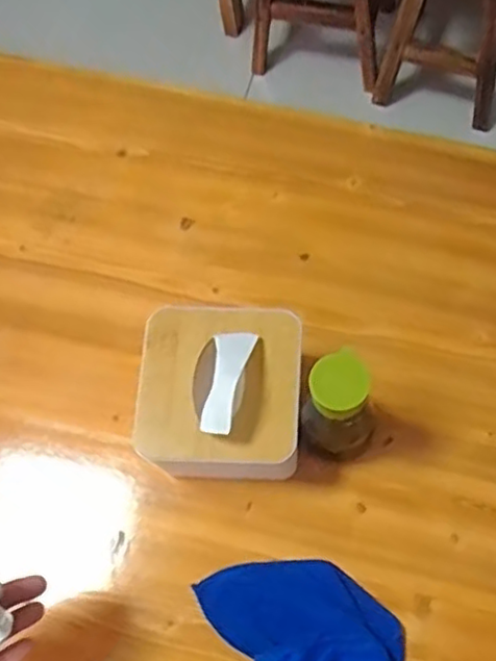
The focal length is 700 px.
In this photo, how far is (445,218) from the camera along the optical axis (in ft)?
2.18

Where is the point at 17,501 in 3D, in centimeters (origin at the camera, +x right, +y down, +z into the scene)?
(-19.4, 14.5, 60.6)

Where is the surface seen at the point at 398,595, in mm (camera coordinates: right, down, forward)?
(122, 216, 550)

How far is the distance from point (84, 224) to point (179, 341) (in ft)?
0.70

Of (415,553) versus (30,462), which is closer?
(415,553)

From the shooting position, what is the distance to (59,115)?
0.76 m

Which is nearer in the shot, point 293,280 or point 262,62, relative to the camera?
point 293,280

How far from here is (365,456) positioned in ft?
1.94

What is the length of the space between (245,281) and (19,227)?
227 mm

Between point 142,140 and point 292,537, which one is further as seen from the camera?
point 142,140

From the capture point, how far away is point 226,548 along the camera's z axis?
578 mm

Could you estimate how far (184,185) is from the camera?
71.8 cm

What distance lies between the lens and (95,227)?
71.0 centimetres

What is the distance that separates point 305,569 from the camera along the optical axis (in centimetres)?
56.8

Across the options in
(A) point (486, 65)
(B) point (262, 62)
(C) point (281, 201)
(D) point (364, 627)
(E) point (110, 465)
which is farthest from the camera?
(B) point (262, 62)

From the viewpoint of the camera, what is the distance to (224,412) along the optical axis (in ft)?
1.65

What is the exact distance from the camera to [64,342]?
665 mm

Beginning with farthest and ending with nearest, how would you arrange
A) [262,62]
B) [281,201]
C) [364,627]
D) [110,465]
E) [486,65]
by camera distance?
[262,62] → [486,65] → [281,201] → [110,465] → [364,627]

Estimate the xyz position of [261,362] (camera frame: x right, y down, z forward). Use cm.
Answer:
(1.1, 2.6, 54.8)

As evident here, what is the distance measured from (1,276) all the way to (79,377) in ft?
0.42

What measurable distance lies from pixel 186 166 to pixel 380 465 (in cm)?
35.9

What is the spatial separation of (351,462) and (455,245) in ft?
0.75

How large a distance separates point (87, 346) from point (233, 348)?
0.627 feet
